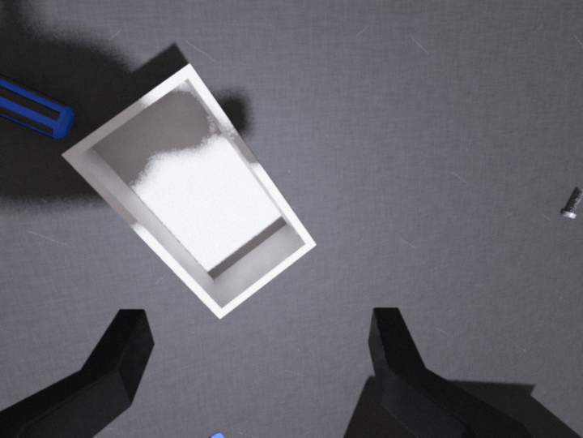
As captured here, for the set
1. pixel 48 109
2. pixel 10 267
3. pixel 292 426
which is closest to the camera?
pixel 48 109

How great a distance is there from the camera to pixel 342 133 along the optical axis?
28.3cm

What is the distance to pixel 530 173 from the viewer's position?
355mm

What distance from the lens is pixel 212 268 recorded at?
11.03 inches

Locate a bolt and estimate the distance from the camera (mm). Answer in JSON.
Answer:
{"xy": [573, 204], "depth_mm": 376}

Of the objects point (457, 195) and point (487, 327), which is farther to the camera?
point (487, 327)

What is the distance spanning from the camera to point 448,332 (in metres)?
0.39

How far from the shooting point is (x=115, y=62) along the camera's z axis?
0.735 ft

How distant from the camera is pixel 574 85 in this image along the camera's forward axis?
0.34 metres

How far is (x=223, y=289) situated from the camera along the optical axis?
264mm

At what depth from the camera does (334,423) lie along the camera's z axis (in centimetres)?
37.5

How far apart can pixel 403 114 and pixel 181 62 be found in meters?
0.17

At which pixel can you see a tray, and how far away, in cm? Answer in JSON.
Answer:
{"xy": [193, 191], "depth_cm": 25.9}

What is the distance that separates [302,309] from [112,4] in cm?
25.0

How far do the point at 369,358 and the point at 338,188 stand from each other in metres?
0.18

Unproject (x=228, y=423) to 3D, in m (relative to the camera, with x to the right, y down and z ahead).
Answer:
(-0.055, 0.180, 0.334)

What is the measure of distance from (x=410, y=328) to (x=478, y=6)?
0.28 metres

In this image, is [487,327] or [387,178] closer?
[387,178]

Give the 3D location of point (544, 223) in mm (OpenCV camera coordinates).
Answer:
(255, 4, 381)
